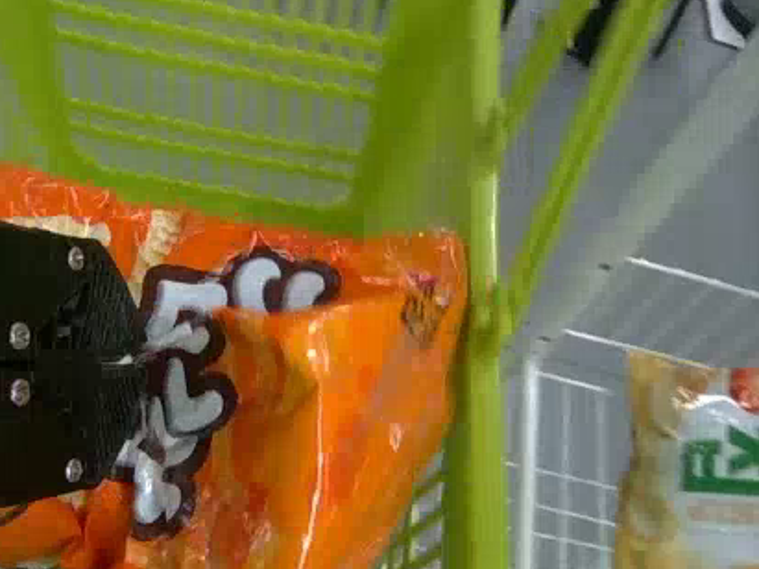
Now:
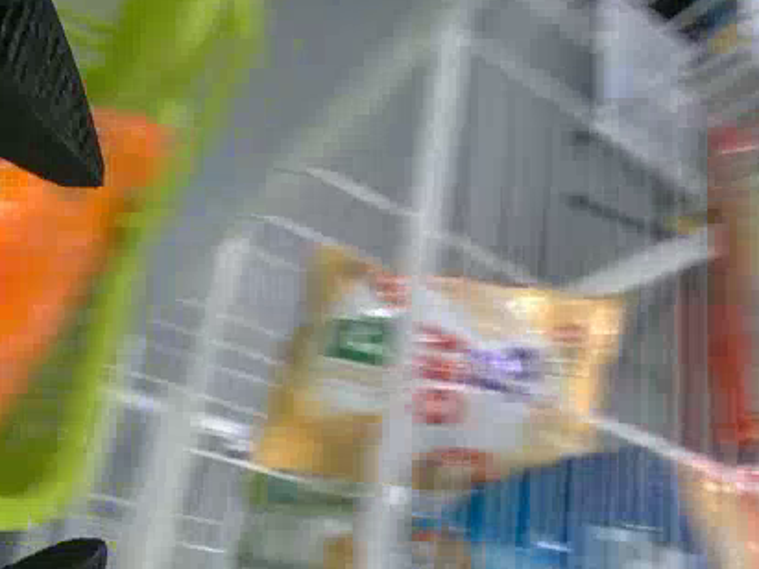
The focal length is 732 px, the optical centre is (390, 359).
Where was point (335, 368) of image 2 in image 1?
[702, 507]
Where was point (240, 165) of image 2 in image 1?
hidden
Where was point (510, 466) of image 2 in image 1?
out of view
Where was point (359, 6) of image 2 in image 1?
[562, 140]
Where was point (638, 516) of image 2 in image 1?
out of view
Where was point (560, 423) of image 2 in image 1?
out of view
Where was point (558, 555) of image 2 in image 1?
out of view
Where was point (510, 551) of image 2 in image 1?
out of view
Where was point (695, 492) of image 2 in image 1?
out of view
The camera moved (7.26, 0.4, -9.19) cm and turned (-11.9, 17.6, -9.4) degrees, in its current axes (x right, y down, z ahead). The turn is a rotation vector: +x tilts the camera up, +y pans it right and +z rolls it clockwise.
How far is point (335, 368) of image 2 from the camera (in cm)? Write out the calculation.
Match in image 1: (702, 507)
Lens distortion: small
Corrected for the turn = (702, 507) rotated by (11.9, -17.6, 9.4) degrees = (443, 374)
Shift in x = 443 − 335 = 108 px
Pixels from centre = 443 − 390 = 53 px
Depth = (focal length × move right − pixels from centre × move ahead) ÷ shift = (732 × 7.26 − 53 × (-9.19)) ÷ 108 = (5314.32 − (-487.07)) ÷ 108 = 5801.39 ÷ 108 = 53.7 cm
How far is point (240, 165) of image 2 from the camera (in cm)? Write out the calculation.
Match in image 1: hidden, so can't triangulate
Depth by eye ≈ 147.8 cm
